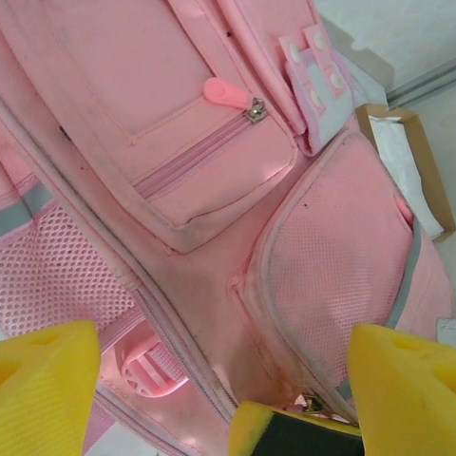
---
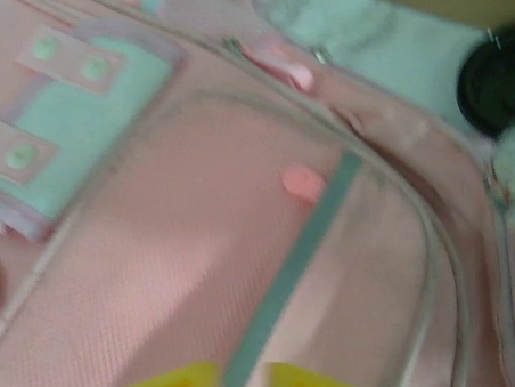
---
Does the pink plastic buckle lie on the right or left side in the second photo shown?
left

